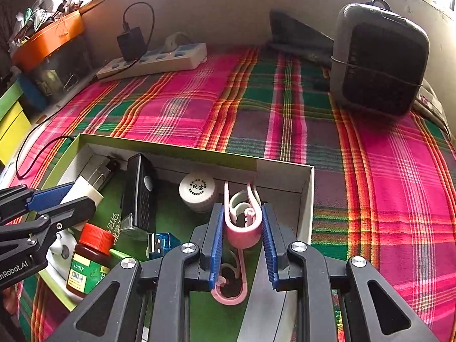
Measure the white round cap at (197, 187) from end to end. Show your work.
Physical size ≈ 2.8 cm
Edge pixels: (197, 172), (197, 211)
Size in pixels = 211 - 172 = 39 px
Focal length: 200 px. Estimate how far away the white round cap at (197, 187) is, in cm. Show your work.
Depth = focal length · physical size / size in pixels = 200 · 2.8 / 39 = 14.4 cm
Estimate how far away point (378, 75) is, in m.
0.16
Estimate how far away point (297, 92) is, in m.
0.24
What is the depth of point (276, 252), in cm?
7.4
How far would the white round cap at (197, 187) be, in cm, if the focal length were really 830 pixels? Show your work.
Depth = focal length · physical size / size in pixels = 830 · 2.8 / 39 = 59.6 cm
